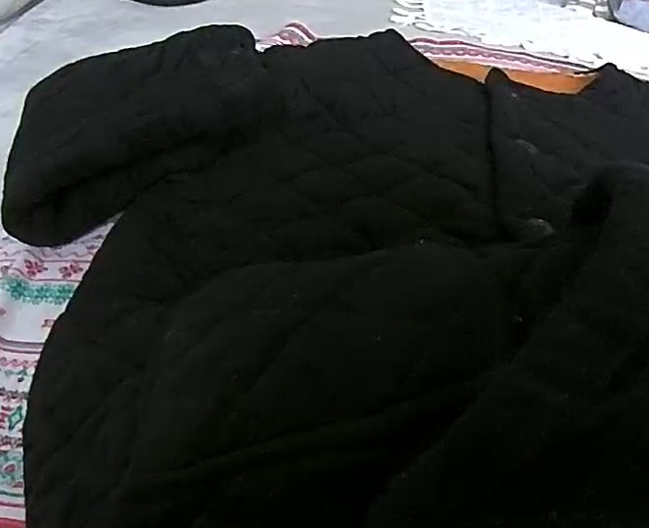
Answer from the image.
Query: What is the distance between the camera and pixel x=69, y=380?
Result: 0.255m
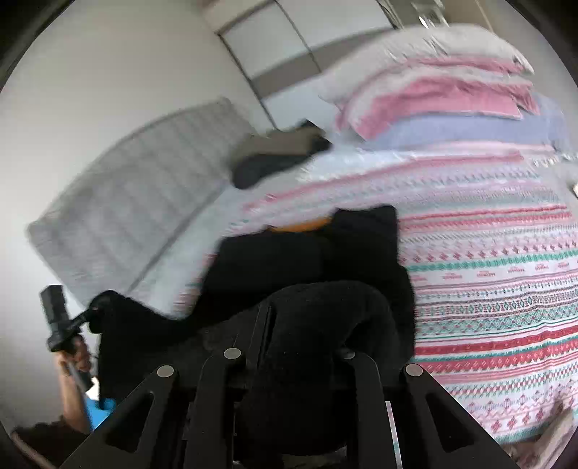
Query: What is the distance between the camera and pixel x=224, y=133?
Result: 1.447m
